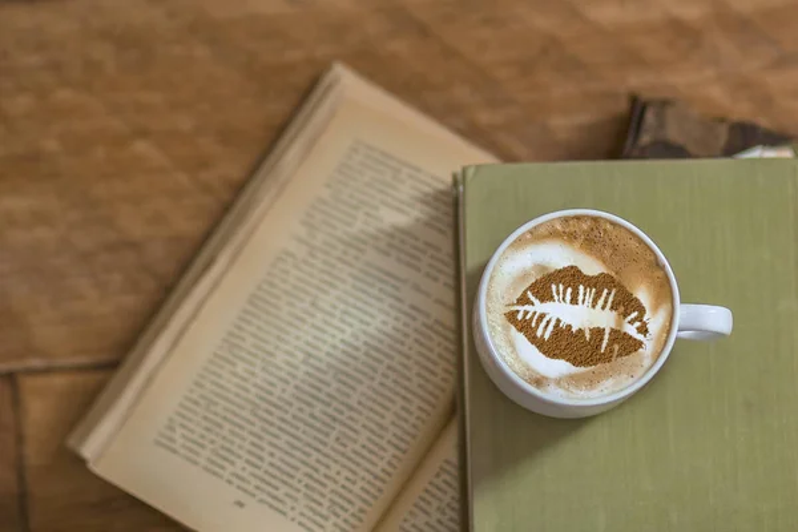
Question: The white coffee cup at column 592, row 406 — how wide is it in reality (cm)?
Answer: 9.2

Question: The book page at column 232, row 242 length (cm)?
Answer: 22.8

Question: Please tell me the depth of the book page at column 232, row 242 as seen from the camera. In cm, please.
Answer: 60.9

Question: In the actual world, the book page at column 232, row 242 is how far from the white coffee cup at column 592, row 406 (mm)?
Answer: 221

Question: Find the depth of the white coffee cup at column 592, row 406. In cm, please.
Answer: 46.1

